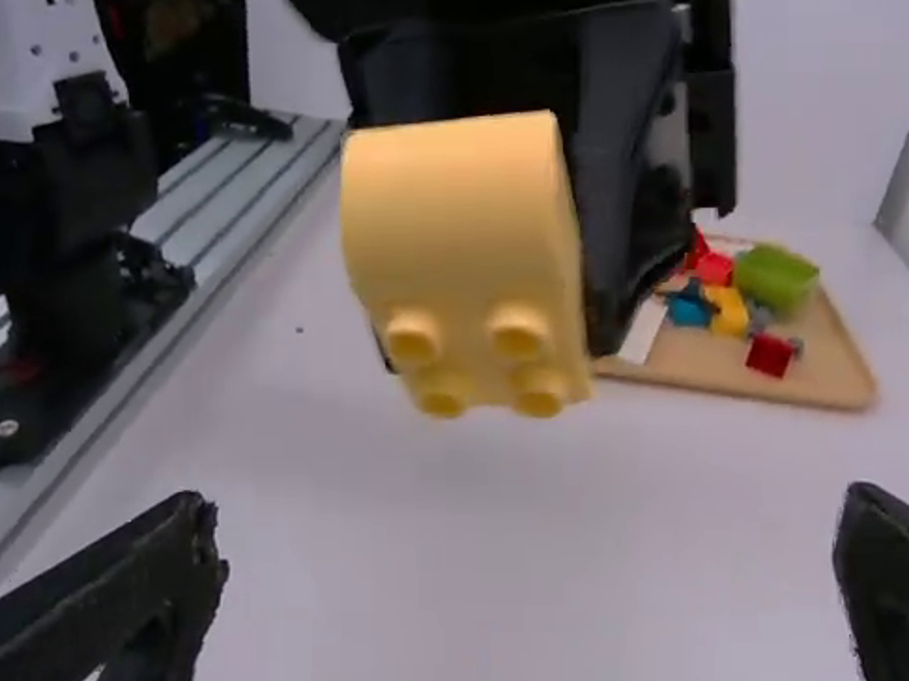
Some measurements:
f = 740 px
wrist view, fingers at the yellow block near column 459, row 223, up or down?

Up

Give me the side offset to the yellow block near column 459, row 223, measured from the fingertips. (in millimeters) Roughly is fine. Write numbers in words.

Ten millimetres to the left

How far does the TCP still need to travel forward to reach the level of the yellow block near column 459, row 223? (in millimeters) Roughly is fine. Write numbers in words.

Twenty-five millimetres

